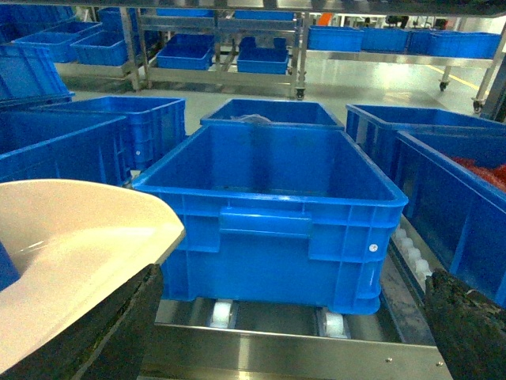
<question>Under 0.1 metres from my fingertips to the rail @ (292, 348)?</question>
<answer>no</answer>
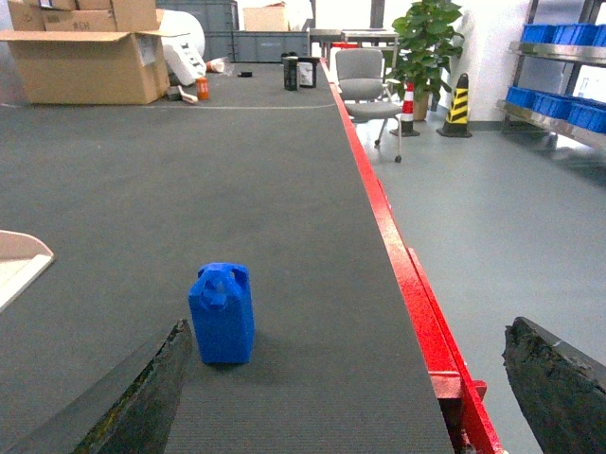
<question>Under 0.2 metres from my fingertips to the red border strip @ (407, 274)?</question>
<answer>no</answer>
